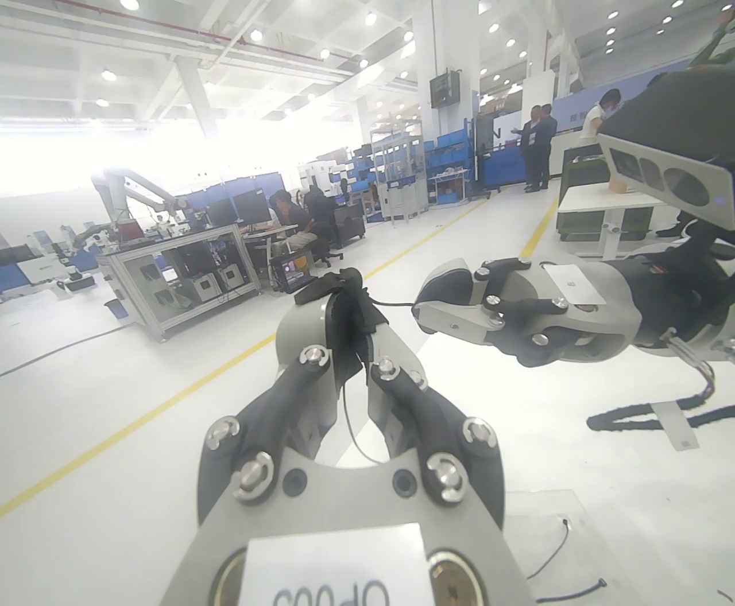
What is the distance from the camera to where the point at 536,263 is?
0.185 m

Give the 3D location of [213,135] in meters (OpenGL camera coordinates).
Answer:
(-2.715, 3.203, -4.952)

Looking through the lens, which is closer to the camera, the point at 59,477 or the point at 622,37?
the point at 59,477

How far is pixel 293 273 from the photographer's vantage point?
3.129 meters

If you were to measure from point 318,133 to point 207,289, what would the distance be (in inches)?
206.26

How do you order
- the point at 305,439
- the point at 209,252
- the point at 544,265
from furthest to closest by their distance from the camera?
the point at 209,252
the point at 544,265
the point at 305,439

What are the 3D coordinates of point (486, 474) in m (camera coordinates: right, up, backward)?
(0.033, -0.043, -0.063)

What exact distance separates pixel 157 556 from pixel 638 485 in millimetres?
1466

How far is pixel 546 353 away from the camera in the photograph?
155 millimetres

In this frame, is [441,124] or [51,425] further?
[441,124]

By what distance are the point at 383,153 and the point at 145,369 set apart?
5062 mm

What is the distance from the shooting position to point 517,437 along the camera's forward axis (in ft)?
1.286

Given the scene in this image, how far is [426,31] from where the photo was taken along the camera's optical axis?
4702mm

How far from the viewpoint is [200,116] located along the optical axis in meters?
4.777

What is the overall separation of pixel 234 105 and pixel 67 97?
276.7 cm

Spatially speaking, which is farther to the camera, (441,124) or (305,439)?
(441,124)

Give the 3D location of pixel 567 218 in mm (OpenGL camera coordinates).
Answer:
(2112, 820, -2530)

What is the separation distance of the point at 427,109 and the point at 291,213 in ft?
13.026

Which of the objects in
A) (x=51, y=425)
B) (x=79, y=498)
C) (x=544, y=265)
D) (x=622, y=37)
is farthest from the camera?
(x=622, y=37)

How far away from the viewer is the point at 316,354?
0.305 ft

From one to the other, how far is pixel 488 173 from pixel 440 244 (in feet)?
10.732

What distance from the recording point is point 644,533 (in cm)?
26.9

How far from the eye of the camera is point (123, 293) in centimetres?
248.4
